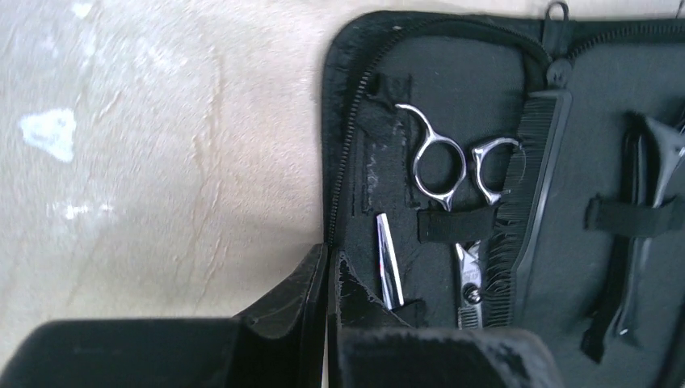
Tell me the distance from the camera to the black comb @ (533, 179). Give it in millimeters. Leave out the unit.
155
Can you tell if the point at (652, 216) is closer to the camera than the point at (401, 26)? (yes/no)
no
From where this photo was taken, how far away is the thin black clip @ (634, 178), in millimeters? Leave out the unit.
164
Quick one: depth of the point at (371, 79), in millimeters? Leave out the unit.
135
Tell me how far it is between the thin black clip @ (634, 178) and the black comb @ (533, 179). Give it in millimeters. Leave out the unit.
54
